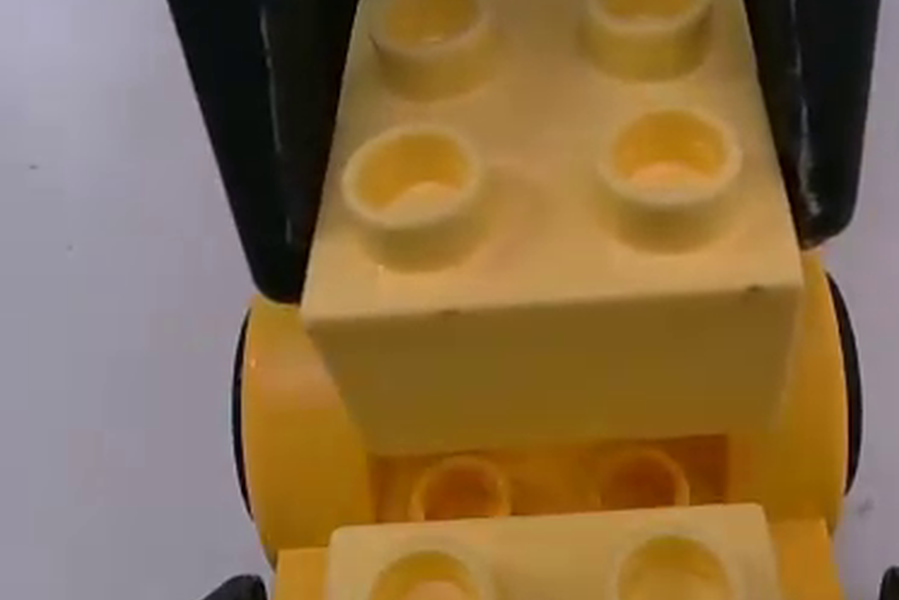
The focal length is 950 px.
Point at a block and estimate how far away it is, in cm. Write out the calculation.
Location: (555, 251)
Edge pixels: (319, 223), (781, 190)
Size in pixels = sqrt((781 - 319)^2 + (223 - 190)^2) = 463 px
Actual size ≈ 3.2 cm
Distance from the camera = focal length * actual size / size in pixels = 950 * 3.2 / 463 = 6.6 cm
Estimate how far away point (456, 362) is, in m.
0.066
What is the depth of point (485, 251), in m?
0.063
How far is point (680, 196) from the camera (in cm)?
6.1
